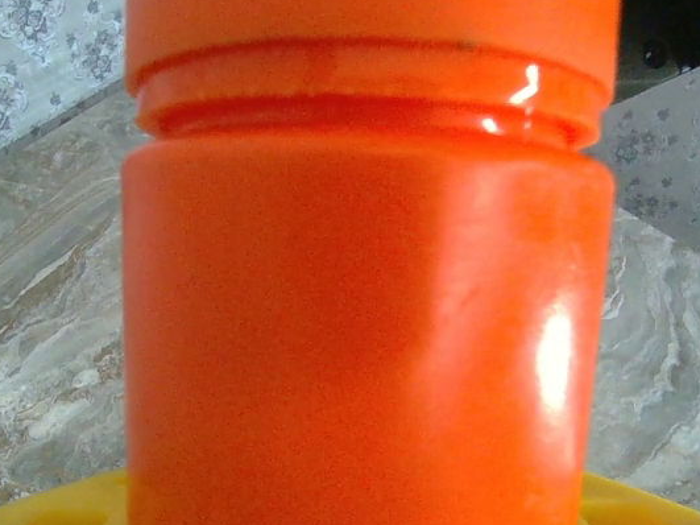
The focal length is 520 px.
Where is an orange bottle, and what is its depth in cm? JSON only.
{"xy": [364, 367], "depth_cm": 4.8}
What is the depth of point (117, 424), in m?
0.344
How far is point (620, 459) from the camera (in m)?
0.417
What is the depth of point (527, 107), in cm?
5.0
